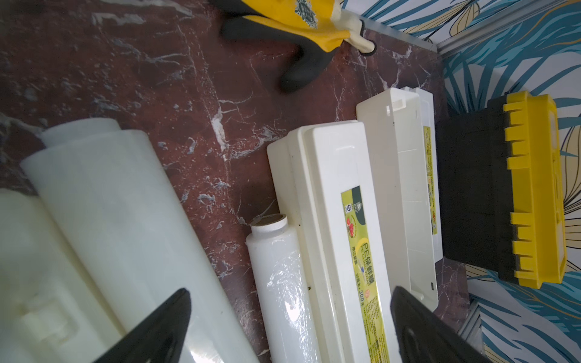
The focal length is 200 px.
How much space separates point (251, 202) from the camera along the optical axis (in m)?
0.24

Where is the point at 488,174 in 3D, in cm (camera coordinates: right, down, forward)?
(42.6, -1.3, 43.5)

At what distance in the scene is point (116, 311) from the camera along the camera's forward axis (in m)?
0.13

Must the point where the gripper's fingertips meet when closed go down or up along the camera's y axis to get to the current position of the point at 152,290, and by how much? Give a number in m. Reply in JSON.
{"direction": "down", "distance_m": 0.018}

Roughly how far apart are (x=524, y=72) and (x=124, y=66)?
31.23 inches

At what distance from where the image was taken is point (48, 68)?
0.15 meters

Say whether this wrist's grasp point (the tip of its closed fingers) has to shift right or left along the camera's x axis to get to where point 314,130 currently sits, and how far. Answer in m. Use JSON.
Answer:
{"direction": "right", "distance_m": 0.022}

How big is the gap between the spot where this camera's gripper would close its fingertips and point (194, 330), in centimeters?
10.2

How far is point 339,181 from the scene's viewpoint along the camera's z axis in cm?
19.4

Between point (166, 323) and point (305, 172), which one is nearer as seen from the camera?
point (166, 323)

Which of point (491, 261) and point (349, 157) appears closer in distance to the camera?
point (349, 157)

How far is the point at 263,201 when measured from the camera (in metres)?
0.25

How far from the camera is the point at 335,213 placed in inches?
7.46

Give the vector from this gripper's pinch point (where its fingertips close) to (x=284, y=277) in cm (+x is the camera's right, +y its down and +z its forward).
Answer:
(-0.5, 3.7, 10.3)

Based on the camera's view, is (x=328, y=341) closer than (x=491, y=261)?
Yes

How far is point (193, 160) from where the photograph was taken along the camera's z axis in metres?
0.21

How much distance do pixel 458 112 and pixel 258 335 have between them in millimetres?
752

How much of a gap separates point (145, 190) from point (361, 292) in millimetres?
208

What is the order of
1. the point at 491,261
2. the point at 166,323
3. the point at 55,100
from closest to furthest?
the point at 166,323
the point at 55,100
the point at 491,261

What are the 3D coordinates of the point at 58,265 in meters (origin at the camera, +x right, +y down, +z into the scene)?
(-0.119, 0.041, 0.104)

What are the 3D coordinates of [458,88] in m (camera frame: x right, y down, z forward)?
(0.499, -0.255, 0.597)

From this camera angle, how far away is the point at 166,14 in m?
0.20

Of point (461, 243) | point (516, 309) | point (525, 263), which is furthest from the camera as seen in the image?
point (516, 309)

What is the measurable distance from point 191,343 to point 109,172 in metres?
0.12

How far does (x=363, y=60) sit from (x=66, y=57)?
39.2 cm

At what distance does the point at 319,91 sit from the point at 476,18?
518 millimetres

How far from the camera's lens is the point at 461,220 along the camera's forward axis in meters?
0.48
